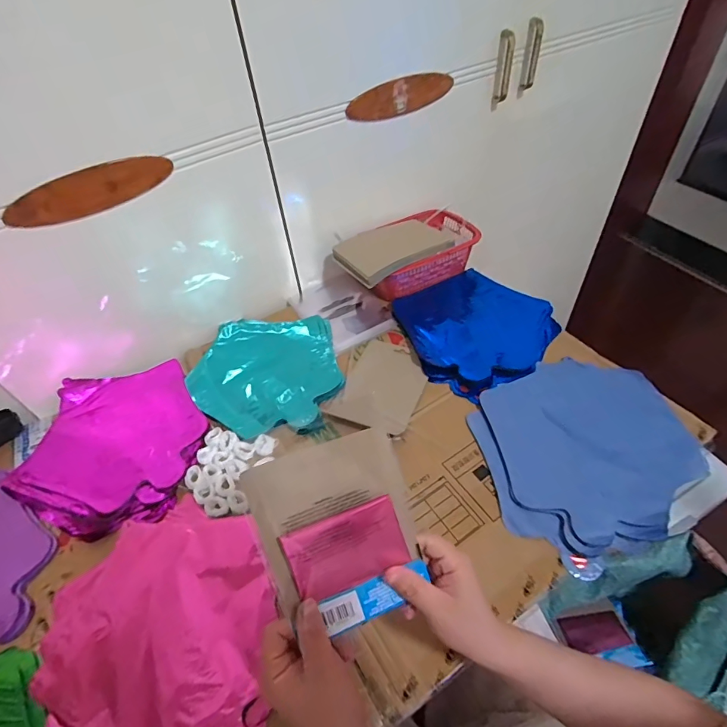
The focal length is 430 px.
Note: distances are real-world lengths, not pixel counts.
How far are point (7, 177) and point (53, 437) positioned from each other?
0.347 meters

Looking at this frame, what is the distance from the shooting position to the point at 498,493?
1.718 ft

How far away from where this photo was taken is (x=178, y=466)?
1.843 feet

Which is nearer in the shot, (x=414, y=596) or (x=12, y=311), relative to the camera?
(x=414, y=596)

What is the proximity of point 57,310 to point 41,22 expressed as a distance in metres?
0.362

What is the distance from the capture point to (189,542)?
0.496 meters

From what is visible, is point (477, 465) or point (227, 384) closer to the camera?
point (477, 465)

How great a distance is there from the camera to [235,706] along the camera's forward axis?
1.289 feet

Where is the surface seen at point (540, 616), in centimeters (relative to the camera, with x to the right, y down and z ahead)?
(23.7, 33.9, 58.1)

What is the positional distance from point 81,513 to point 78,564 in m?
0.063

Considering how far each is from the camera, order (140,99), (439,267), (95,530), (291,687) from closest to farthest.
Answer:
1. (291,687)
2. (95,530)
3. (140,99)
4. (439,267)

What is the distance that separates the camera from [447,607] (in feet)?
1.116

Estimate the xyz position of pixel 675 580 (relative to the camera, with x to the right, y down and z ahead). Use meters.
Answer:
(0.539, 0.375, 0.750)

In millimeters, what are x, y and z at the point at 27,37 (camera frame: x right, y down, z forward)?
(-424, -411, 548)

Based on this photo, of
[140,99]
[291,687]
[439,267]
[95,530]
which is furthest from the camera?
[439,267]

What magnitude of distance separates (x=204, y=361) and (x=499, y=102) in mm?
693

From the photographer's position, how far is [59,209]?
508 mm

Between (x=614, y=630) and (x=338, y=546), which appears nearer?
(x=338, y=546)

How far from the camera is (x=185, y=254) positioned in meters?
0.666

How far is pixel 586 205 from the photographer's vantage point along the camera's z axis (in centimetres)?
124.3

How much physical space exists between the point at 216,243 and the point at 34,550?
0.471m

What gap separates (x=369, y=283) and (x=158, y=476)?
16.07 inches

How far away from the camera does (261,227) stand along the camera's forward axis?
699 millimetres
